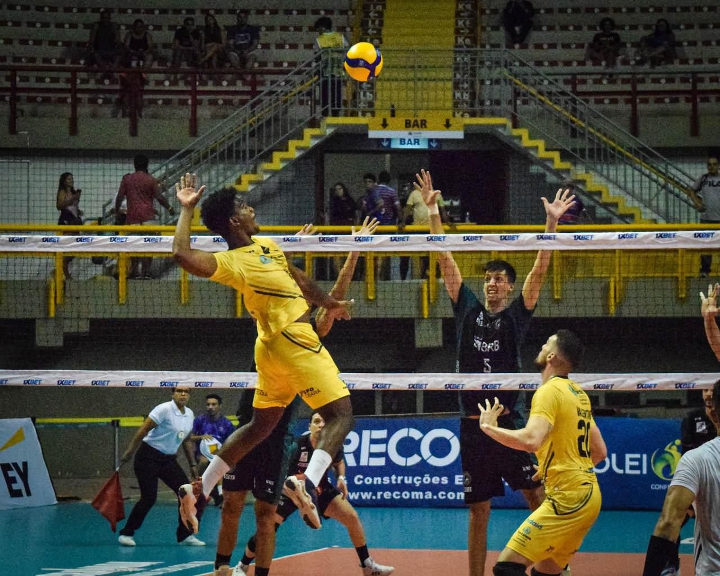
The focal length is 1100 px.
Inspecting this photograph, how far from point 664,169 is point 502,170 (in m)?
3.19

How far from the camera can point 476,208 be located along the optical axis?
23.5 metres

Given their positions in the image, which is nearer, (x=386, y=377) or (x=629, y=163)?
(x=386, y=377)

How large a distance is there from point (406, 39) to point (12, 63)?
864 cm

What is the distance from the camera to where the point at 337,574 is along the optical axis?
961 cm

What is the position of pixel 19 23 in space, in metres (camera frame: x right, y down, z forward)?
(-7.65, -5.94, 24.83)

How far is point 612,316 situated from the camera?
697 inches

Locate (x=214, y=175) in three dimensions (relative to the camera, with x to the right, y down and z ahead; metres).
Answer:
(-2.84, -2.18, 21.48)

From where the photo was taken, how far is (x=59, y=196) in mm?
19203

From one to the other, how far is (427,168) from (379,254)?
7.22m

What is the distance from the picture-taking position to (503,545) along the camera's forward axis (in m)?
11.4

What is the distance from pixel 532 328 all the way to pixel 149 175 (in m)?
7.09

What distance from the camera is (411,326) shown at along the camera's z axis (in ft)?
64.3

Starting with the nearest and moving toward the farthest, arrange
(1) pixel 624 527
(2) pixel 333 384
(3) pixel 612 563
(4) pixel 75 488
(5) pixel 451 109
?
1. (2) pixel 333 384
2. (3) pixel 612 563
3. (1) pixel 624 527
4. (4) pixel 75 488
5. (5) pixel 451 109

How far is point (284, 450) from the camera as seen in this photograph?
8453 millimetres

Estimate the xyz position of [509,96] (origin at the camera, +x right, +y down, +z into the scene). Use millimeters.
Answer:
(2922, -3733, 21531)

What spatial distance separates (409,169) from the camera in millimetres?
23797

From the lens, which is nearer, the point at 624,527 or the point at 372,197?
the point at 624,527

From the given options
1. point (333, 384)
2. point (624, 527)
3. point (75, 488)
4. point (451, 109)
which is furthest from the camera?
point (451, 109)

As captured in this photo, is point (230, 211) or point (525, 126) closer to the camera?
point (230, 211)

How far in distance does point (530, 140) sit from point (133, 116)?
26.1 feet

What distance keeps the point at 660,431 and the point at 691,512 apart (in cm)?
694

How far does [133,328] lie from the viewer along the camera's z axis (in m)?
19.7
